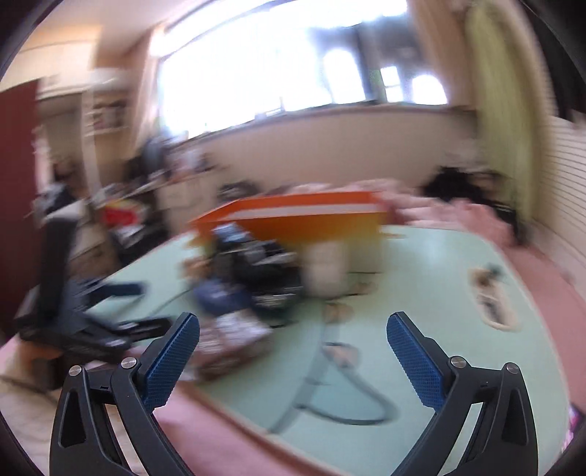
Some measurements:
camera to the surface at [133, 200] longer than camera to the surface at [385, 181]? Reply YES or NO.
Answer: YES.
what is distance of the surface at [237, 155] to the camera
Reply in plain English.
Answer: The scene depth at the surface at [237, 155] is 1.57 meters.
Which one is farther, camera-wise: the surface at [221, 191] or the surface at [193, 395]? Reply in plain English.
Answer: Of the two, the surface at [221, 191] and the surface at [193, 395], the farther is the surface at [221, 191].
